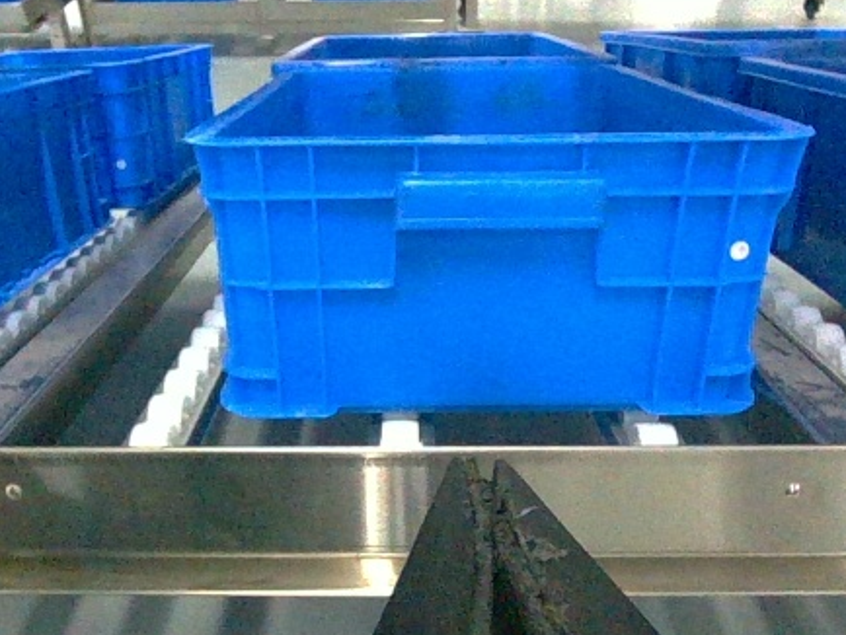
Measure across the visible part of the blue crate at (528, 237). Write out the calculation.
Real size ~ 29.2 cm
Opposite edges: (219, 239), (771, 236)
Size in the image = sqrt((771 - 219)**2 + (239 - 236)**2) = 552 px
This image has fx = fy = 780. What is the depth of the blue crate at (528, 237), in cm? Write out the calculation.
Distance from the camera = focal length * real size / size in the image = 780 * 29.2 / 552 = 41.3 cm
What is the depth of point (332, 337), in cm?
43.7
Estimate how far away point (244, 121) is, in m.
0.49
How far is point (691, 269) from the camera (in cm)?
41.6
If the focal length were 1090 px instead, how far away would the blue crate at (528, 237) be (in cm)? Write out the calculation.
Distance from the camera = focal length * real size / size in the image = 1090 * 29.2 / 552 = 57.7 cm
